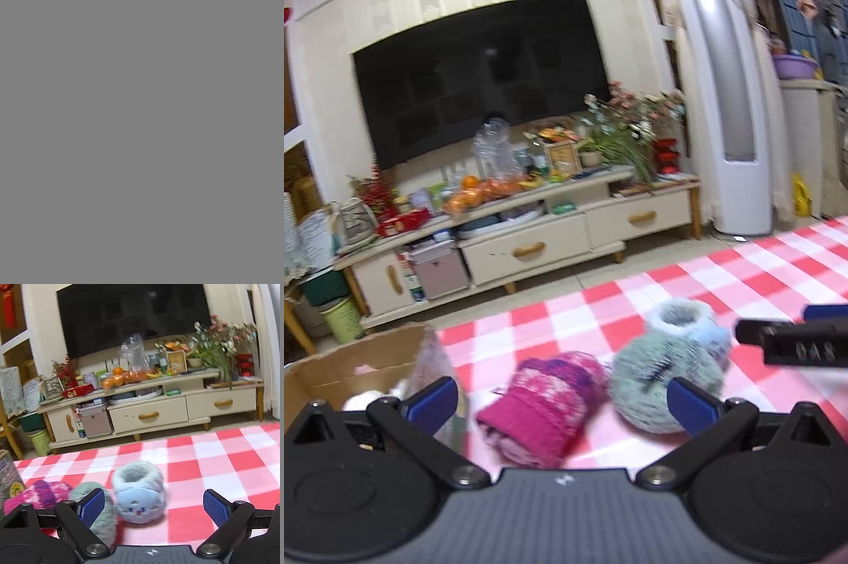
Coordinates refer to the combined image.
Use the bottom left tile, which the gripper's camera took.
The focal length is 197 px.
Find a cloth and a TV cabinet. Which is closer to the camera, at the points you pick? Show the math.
Cloth: pixel (244, 467), depth: about 28.9 cm
TV cabinet: pixel (155, 409), depth: about 128.8 cm
Comparison: 28.9 < 128.8
Answer: cloth
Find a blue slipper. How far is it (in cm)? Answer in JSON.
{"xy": [139, 501], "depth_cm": 20.6}
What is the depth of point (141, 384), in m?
1.229
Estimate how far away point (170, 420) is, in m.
1.323
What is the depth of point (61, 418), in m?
1.344
